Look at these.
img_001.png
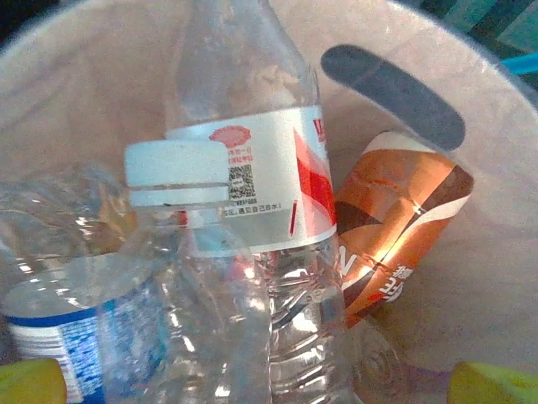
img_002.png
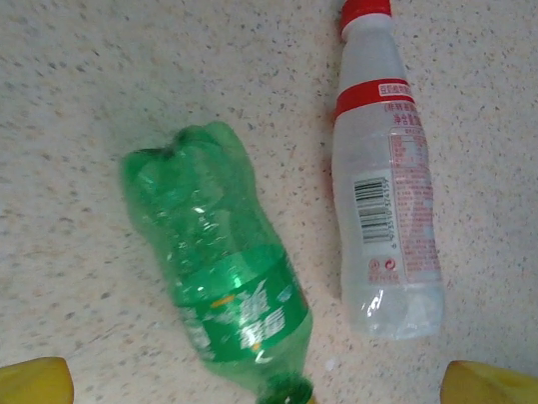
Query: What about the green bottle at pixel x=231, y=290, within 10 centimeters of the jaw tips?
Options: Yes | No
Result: Yes
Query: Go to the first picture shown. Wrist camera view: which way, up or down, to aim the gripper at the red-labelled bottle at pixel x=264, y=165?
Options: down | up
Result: up
